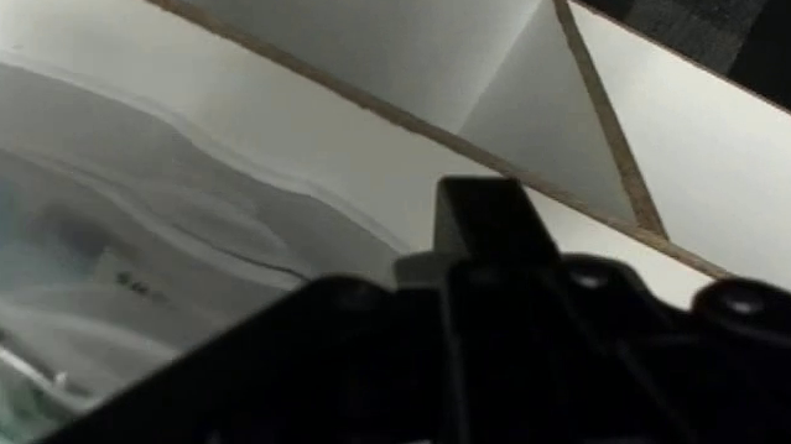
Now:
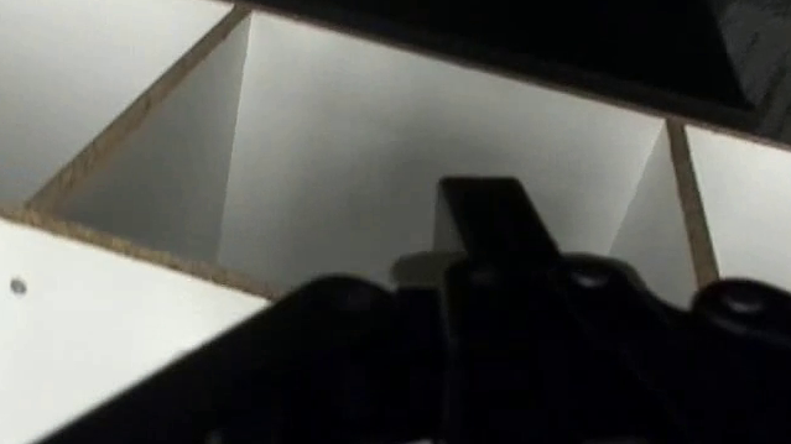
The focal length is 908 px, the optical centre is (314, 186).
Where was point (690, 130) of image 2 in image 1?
[576, 13]
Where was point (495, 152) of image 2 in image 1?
out of view
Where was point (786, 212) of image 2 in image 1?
[640, 111]
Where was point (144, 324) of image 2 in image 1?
out of view
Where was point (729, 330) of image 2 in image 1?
on the gripper
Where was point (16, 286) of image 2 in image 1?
out of view
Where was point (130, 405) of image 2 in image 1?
on the gripper
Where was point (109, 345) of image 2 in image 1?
out of view
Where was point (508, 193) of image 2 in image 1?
on the gripper
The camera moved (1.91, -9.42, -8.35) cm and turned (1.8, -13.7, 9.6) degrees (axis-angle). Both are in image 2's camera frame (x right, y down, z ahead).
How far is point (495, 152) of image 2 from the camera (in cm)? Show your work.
In image 1: out of view, so can't triangulate
Estimated depth ≈ 64.2 cm
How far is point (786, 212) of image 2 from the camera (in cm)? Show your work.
In image 1: (640, 111)
Lens distortion: small
With the camera's turn undone = (640, 111) rotated by (-1.8, 13.7, -9.6) degrees = (893, 53)
Shift in y = 53 − 212 = -159 px
Pixels from centre = 53 − 186 = -133 px
Depth = (focal length × move down − pixels from centre × move ahead) ÷ shift = (908 × (-9.42) − (-133) × (-8.35)) ÷ (-159) = (-8553.36 − 1110.55) ÷ (-159) = -9663.91 ÷ (-159) = 60.8 cm
